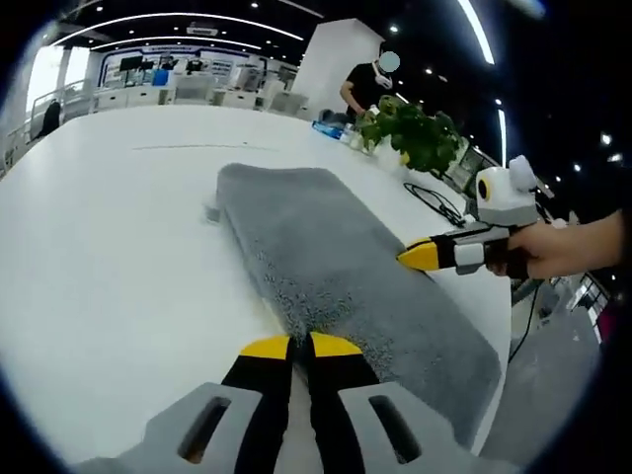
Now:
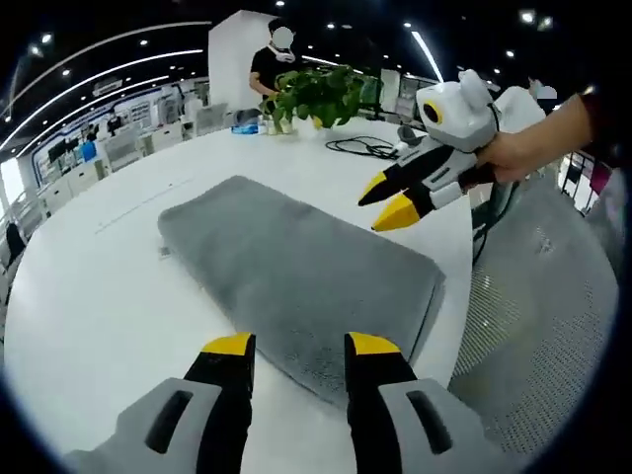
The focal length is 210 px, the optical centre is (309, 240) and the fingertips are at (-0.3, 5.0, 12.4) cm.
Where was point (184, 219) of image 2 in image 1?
[251, 184]
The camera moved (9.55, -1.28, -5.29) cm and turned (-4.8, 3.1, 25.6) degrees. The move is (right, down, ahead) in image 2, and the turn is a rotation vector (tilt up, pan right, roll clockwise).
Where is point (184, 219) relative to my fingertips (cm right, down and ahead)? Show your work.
Same point in image 1: (251, 184)
Lens distortion: too large to triangulate
Depth: about 28.2 cm
Right of the camera: about -19.4 cm
Down from the camera: about -3.2 cm
Offset = (right, down, depth) - fingertips = (-19.4, -3.2, 28.2) - (-0.3, 5.0, 12.4) = (-19.1, -8.2, 15.8) cm
Between the fingers? no
